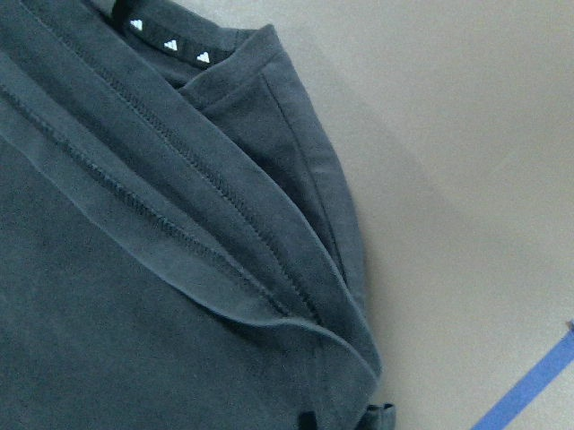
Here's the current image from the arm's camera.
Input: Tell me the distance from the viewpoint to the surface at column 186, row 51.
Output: 204 mm.
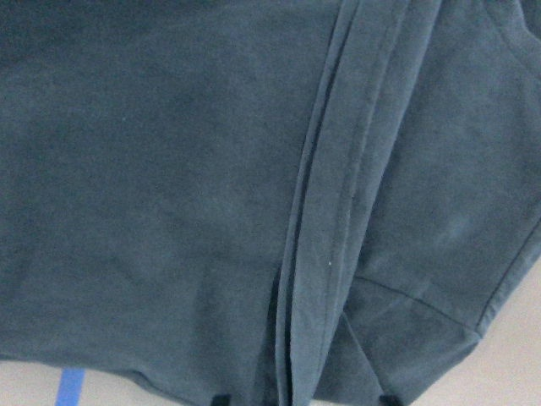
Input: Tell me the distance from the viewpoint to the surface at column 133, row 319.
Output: 169 mm.
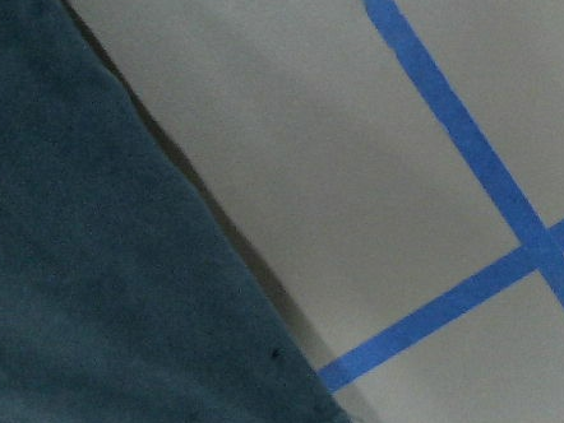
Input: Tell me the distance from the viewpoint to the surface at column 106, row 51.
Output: 217 mm.
